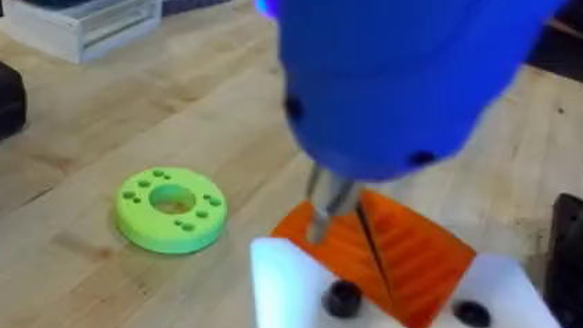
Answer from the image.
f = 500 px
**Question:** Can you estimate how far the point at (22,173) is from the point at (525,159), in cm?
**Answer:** 54.1

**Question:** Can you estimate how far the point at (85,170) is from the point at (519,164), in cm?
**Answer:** 47.4

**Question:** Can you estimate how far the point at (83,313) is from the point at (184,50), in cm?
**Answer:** 43.7

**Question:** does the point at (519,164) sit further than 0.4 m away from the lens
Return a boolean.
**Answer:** True

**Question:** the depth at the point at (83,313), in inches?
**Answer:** 12.3

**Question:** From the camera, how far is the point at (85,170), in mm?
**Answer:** 429

